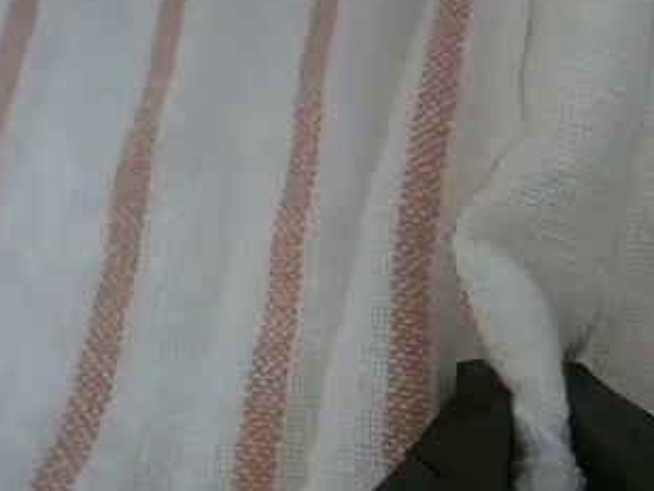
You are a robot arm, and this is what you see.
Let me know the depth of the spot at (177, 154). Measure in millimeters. It's roughly 157 mm from the lens.
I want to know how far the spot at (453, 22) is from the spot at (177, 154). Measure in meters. Estimated: 0.064 m.
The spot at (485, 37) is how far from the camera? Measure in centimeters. 13.5 cm.
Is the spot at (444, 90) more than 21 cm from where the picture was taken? nope
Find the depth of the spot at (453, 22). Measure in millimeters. I'd estimate 137 mm.
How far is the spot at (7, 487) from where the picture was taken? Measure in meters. Close to 0.142 m.
